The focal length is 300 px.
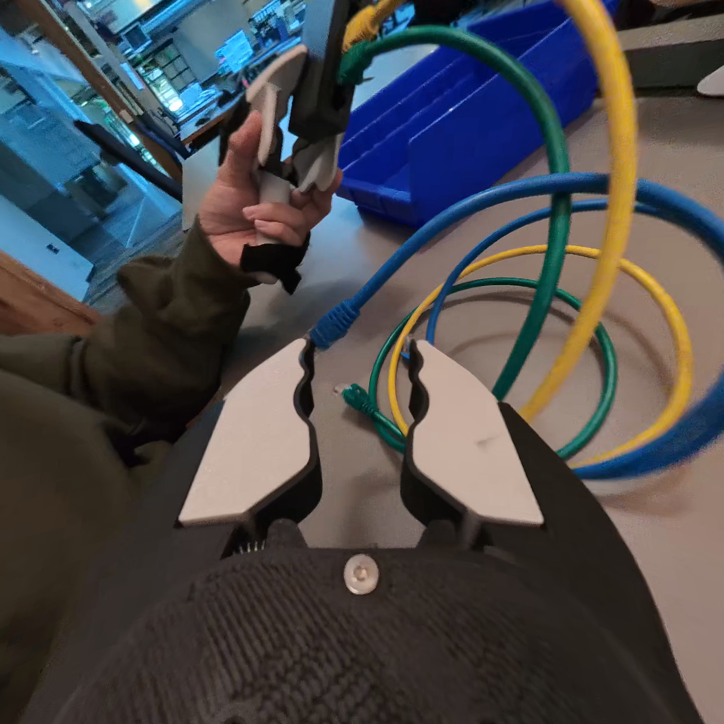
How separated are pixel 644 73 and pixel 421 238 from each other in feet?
1.651

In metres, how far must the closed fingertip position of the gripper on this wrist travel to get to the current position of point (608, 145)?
0.383

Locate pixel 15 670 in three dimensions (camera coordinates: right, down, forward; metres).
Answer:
(-0.186, 0.166, 0.163)

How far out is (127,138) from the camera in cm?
426.5

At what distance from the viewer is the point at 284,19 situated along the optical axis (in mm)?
4511

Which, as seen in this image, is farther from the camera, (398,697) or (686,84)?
(686,84)

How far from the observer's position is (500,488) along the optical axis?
0.222 ft

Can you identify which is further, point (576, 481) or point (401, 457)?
point (401, 457)

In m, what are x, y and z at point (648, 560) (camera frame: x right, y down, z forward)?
(0.132, 0.091, 0.140)

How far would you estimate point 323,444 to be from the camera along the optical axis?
24.9cm

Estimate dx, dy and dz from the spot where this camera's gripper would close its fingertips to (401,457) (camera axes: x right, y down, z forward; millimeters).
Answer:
(28, 76, 72)

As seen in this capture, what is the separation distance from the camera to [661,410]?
0.170 meters

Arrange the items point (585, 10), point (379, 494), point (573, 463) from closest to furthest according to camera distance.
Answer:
point (585, 10) → point (573, 463) → point (379, 494)

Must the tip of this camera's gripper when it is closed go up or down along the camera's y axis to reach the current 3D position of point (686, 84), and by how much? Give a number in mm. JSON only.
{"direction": "up", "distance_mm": 287}

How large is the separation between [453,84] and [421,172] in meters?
0.304

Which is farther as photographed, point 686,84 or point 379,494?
point 686,84

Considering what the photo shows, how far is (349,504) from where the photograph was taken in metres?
0.211

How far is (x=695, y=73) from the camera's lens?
329 millimetres

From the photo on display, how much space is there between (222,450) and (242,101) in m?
0.269

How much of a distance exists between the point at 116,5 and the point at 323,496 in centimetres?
702.5

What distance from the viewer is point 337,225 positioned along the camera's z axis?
1.553 ft

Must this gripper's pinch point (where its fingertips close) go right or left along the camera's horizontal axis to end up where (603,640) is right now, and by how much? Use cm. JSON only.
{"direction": "right", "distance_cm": 3.5}

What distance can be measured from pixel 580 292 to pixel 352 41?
0.226m

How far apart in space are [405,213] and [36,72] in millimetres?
6900

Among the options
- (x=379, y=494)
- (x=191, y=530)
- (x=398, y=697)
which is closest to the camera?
(x=398, y=697)

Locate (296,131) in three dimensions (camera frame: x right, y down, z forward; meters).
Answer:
(-0.048, -0.168, 0.221)

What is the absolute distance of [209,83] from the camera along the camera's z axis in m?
4.776
